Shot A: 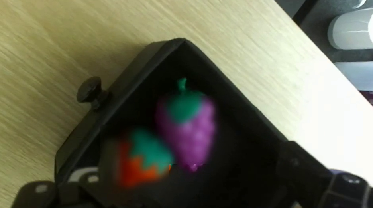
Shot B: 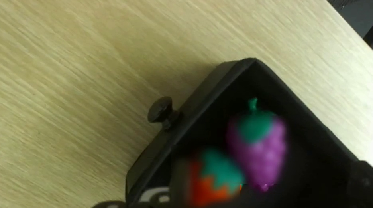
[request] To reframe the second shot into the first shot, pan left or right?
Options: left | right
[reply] right
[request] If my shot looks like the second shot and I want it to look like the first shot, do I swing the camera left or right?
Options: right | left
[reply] right
